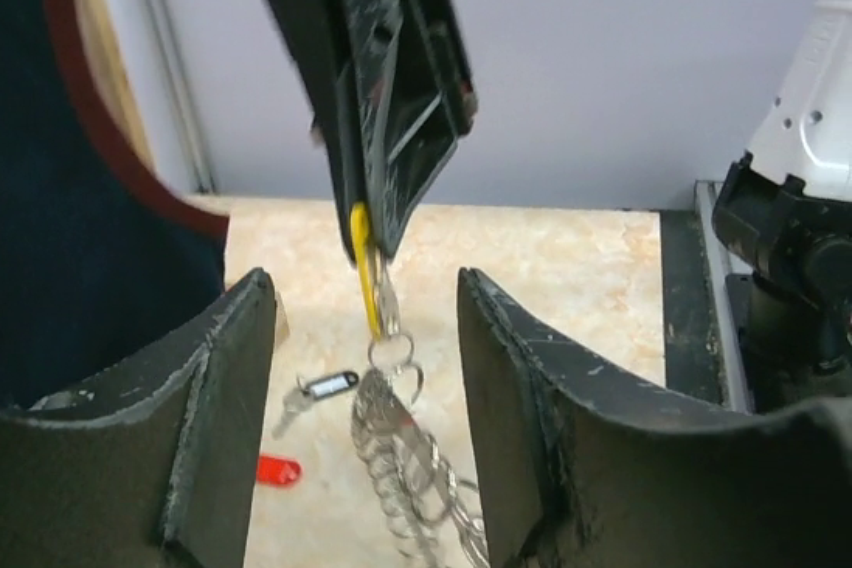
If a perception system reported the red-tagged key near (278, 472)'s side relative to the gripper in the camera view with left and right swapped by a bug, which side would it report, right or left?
Right.

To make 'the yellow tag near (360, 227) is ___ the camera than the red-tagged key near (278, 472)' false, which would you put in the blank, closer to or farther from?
Farther from.

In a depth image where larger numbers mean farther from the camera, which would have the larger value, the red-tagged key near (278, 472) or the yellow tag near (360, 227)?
The red-tagged key.

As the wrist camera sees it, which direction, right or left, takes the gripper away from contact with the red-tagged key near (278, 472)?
Right.

